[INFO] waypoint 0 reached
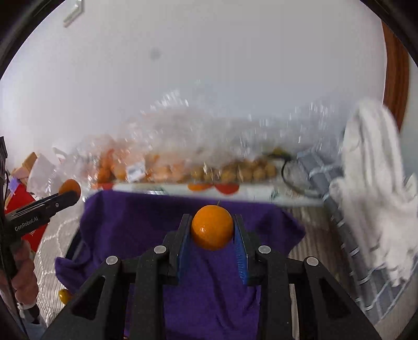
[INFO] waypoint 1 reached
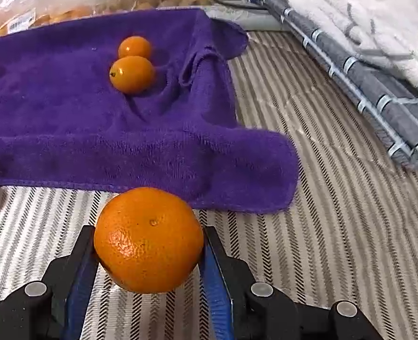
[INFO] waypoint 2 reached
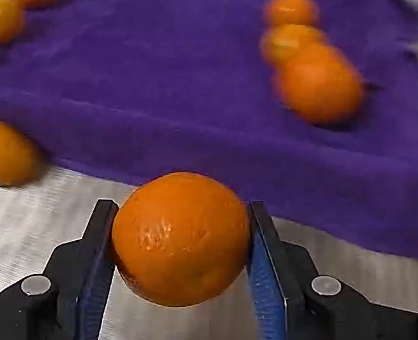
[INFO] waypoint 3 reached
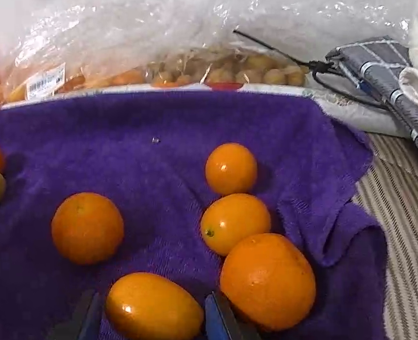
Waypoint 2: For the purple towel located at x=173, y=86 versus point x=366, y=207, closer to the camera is point x=366, y=207.
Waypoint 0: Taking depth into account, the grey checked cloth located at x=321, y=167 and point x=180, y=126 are two hundred forty-nine millimetres apart.
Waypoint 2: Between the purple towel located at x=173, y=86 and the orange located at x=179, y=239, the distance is one hundred thirty-eight millimetres.
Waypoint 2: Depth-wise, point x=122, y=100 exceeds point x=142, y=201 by one hundred five millimetres.
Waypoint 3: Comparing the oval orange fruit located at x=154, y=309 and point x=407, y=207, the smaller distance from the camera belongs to the oval orange fruit located at x=154, y=309.
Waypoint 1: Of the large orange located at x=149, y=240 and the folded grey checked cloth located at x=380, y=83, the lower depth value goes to the large orange.
